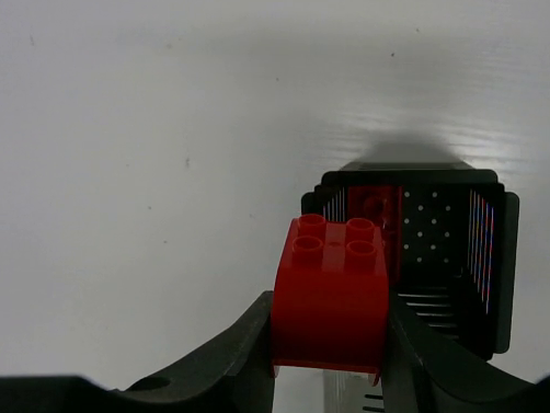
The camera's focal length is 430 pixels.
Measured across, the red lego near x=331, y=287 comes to 3.1cm.
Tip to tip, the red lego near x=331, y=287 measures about 4.7cm.
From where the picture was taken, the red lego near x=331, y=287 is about 12.1cm away.
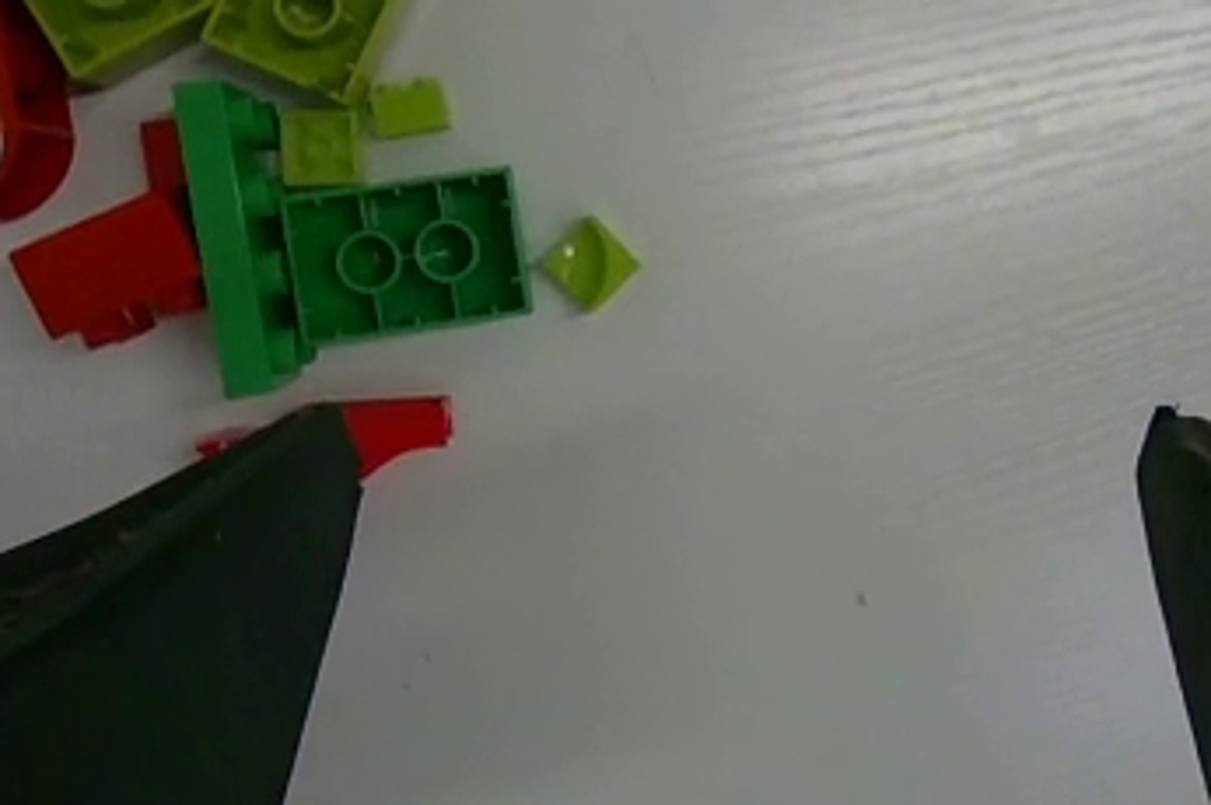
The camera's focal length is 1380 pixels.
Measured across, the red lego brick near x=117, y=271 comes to 3.2cm.
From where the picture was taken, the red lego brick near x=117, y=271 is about 26.6cm away.
